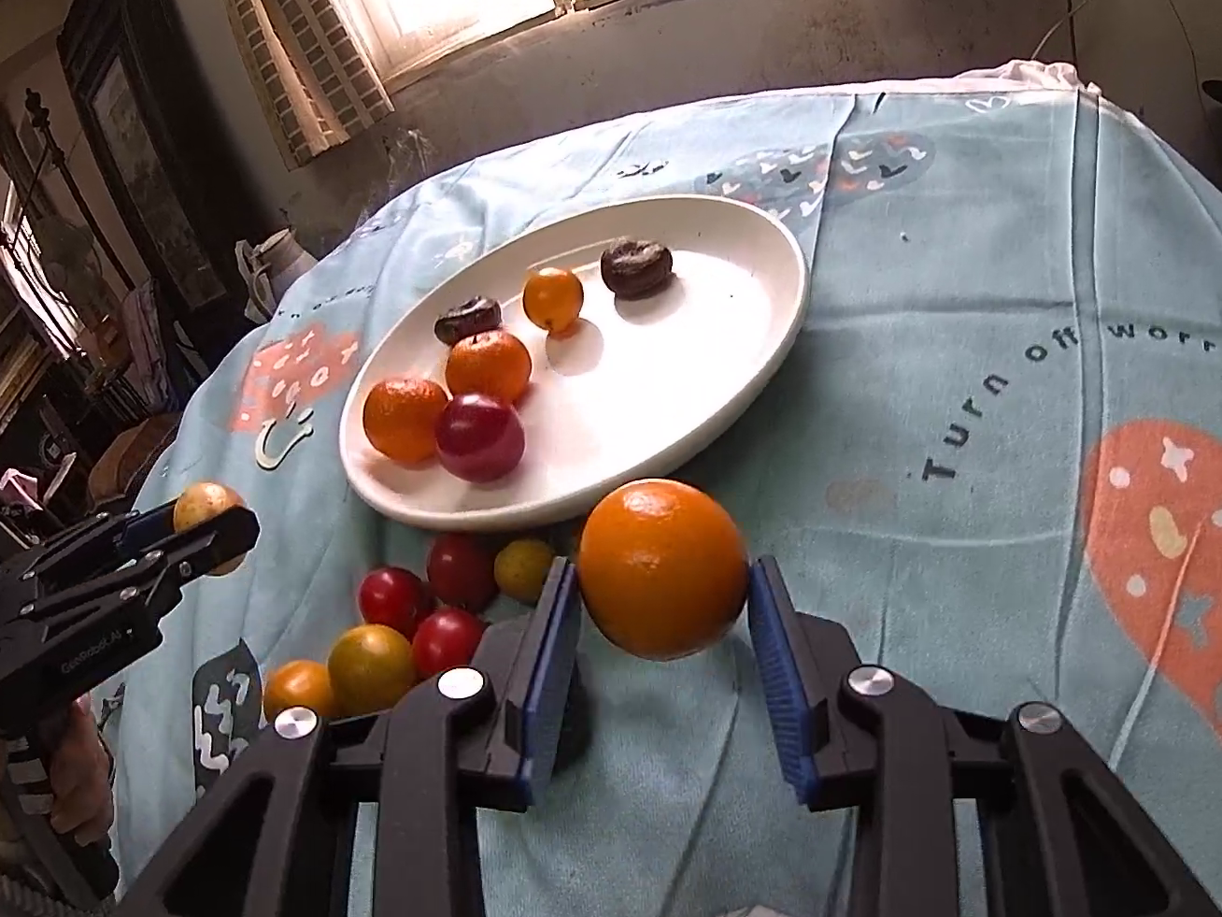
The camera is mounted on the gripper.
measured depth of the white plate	26.7 cm.
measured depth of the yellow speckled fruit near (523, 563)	20.1 cm.
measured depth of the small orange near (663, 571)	11.1 cm.
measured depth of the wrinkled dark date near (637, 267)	31.2 cm.
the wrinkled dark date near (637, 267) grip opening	4.0 cm.
